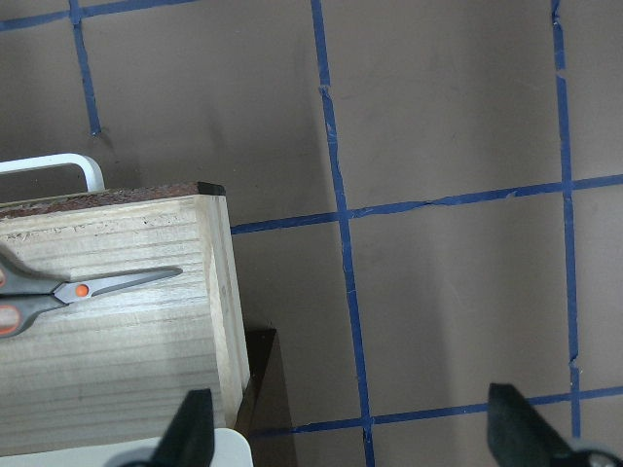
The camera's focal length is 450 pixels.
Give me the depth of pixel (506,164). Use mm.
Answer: 473 millimeters
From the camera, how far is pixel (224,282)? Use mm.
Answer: 335 millimeters
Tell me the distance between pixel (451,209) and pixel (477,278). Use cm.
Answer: 8 centimeters
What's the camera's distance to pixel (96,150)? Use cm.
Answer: 47 centimeters
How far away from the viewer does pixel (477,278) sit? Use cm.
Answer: 49 centimeters
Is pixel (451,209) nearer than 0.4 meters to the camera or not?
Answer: no
